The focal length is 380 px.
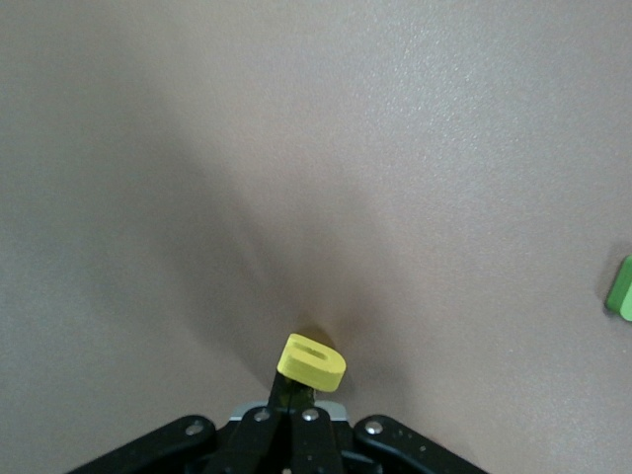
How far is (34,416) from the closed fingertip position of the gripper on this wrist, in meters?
0.117

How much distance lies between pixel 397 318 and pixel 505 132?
7.9 cm

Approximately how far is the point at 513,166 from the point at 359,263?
66mm

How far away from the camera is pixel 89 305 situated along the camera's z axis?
0.158 metres

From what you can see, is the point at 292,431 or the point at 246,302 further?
the point at 246,302

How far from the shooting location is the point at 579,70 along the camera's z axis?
13.2cm

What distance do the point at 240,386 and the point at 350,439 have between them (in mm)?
63

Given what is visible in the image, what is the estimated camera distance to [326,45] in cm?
13.7

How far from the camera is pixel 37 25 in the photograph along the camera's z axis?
14.3cm

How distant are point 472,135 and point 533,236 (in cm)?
4.4

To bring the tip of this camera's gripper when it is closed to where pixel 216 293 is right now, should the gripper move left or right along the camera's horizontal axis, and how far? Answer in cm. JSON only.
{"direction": "left", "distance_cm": 3.1}

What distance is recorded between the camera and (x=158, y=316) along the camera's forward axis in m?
0.157

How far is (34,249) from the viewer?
0.157 metres

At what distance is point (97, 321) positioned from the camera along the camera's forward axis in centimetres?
15.9

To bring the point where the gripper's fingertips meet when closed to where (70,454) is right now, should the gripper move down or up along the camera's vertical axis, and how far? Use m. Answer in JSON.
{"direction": "down", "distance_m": 0.033}

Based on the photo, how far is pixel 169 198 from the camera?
149 millimetres

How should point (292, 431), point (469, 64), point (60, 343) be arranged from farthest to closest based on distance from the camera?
1. point (60, 343)
2. point (469, 64)
3. point (292, 431)

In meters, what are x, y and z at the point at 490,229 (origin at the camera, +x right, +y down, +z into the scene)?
(0.064, -0.004, 0.143)

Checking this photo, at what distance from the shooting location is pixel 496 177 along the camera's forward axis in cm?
14.0

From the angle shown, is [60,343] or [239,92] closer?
[239,92]

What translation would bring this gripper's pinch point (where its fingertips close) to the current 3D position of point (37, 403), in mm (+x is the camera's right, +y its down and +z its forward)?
(-114, 9, 3)

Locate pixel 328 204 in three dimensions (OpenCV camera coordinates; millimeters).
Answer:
(3, -14, 145)

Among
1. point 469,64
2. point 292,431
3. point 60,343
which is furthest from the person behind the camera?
point 60,343

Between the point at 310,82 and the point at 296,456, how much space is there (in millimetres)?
120

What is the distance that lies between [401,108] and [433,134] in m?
0.015

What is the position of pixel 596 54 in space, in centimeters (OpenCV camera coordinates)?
(9.6, -6.4, 13.1)
